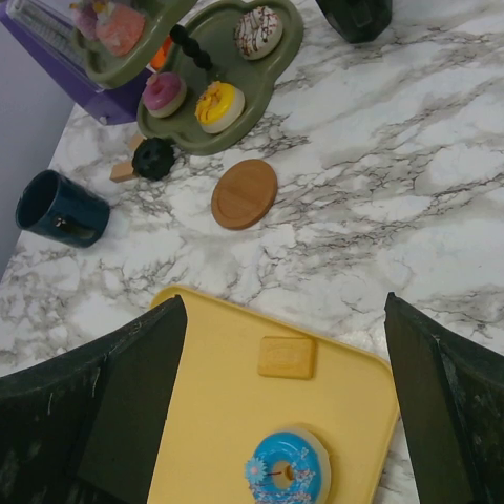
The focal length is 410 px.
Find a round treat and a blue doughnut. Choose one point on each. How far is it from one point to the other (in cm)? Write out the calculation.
Round treat: at (259, 26), depth ≈ 53.2 cm
Blue doughnut: at (288, 446), depth ≈ 32.6 cm
Difference across the image ≈ 45.1 cm
Depth difference = 53.2 - 32.6 = 20.6 cm
Straight-line distance = √(difference across the image² + depth difference²) = √(45.1² + 20.6²) = 49.6 cm
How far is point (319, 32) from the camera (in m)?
0.528
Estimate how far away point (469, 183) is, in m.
0.365
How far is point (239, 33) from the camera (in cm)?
54.5
